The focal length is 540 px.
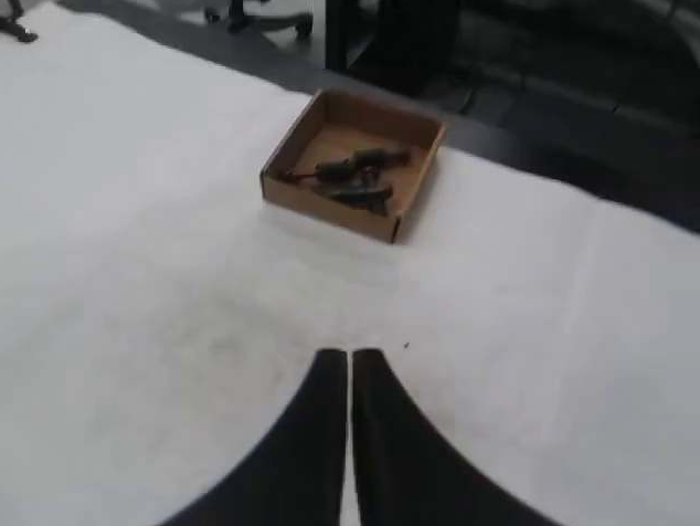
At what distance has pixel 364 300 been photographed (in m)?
0.51

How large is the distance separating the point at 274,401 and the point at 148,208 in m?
0.26

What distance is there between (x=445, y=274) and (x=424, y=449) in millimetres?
459

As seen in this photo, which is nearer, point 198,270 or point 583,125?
point 198,270

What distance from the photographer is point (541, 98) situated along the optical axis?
1.22 m

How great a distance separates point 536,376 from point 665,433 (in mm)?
105

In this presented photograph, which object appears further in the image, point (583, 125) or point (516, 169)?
point (583, 125)

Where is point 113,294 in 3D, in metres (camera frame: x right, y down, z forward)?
(-0.217, 0.029, 0.501)

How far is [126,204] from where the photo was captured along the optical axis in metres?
0.57

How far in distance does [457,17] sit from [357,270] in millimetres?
1685

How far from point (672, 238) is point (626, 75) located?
1.72 m

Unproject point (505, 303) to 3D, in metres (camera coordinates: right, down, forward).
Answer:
(0.146, 0.038, 0.513)

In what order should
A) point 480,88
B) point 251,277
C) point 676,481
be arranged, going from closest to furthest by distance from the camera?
1. point 676,481
2. point 251,277
3. point 480,88

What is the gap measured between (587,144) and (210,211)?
2.842ft

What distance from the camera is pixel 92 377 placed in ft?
1.49

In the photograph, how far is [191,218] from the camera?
1.838 feet

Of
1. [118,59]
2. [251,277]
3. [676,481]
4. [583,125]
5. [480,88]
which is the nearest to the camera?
[676,481]

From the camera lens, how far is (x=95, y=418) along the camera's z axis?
433 millimetres

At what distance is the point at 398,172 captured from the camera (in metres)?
0.61

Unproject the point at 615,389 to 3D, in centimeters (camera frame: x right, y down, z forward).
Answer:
(22.4, 10.6, 46.6)

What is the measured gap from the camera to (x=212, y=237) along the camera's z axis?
54.6 centimetres

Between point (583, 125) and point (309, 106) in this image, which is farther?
point (583, 125)

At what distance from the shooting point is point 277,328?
0.49 meters
